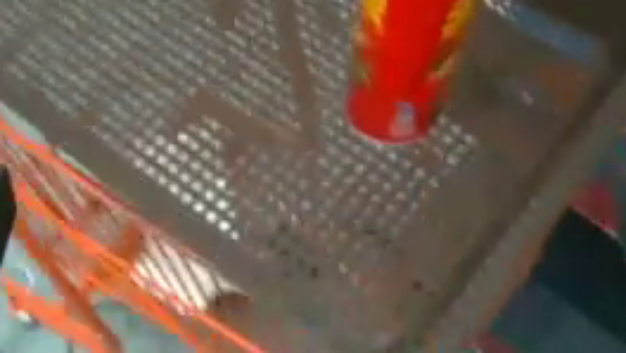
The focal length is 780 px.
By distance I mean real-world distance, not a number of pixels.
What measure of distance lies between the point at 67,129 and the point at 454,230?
265 mm

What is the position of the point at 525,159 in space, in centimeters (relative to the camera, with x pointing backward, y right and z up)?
(-55.2, 14.6, 1.1)

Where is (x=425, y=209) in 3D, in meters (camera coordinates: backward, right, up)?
(-0.539, 0.077, -0.023)

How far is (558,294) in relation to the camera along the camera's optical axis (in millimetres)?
1142

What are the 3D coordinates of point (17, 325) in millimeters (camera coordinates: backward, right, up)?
(-1181, -464, -234)

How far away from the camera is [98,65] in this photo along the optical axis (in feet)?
1.957

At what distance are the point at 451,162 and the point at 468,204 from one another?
0.034 m

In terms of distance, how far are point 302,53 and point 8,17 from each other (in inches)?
9.31

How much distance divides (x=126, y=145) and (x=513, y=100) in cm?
28.1

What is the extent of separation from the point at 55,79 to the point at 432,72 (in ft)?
0.948

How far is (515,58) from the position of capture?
0.592 m

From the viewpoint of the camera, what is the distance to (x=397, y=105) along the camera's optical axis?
0.509m

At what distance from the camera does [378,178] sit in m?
0.549

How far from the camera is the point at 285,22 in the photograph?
61.2 cm

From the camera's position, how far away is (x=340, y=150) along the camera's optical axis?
55.9 cm

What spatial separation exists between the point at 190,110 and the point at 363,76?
14.4 centimetres

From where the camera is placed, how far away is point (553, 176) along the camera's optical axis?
0.454 metres

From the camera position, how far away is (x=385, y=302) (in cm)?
51.0
